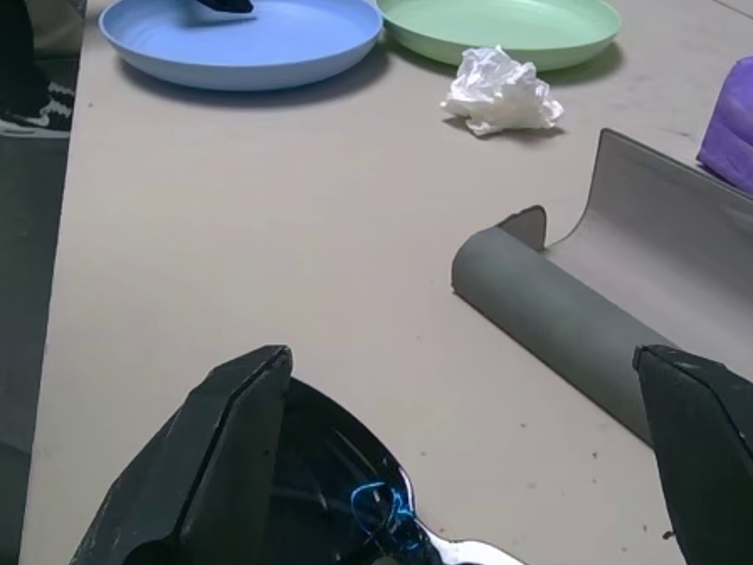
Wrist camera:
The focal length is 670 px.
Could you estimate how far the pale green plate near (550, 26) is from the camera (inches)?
Its depth is about 21.4 inches.
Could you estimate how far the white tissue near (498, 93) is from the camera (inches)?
Its depth is about 15.0 inches.
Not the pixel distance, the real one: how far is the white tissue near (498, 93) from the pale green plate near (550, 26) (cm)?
Straight line: 20.7 centimeters.
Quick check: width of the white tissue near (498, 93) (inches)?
Roughly 1.6 inches.
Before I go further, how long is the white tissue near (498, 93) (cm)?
It's about 6.4 centimeters long.
